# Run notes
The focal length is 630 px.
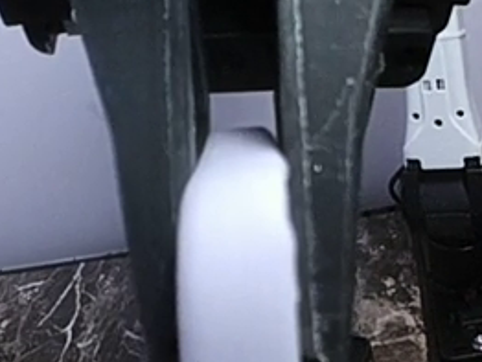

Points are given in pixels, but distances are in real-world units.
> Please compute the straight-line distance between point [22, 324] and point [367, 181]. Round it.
Around 45 cm
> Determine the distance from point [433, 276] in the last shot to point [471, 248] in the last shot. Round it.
Around 6 cm
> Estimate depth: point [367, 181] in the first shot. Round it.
Around 76 cm
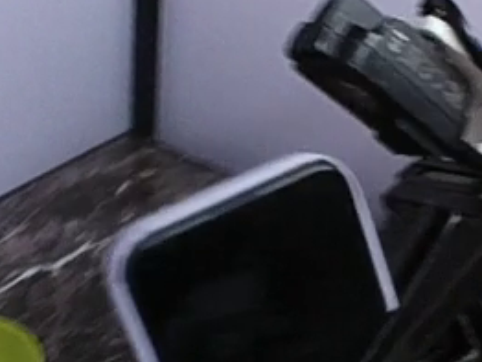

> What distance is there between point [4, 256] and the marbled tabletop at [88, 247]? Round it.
Around 9 cm
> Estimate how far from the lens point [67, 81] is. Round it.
Around 82 cm
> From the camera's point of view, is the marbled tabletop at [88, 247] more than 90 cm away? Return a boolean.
False
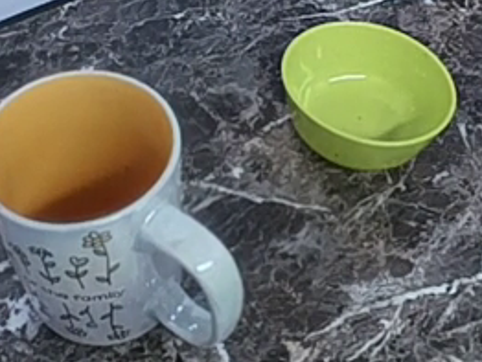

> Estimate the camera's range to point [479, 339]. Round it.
Around 34 cm
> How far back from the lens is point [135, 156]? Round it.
Around 30 cm
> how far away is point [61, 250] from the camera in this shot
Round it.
Around 24 cm
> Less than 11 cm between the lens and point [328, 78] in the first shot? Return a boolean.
True
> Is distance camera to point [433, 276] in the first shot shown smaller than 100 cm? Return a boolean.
True
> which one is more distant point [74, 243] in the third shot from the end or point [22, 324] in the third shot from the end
Point [74, 243] in the third shot from the end
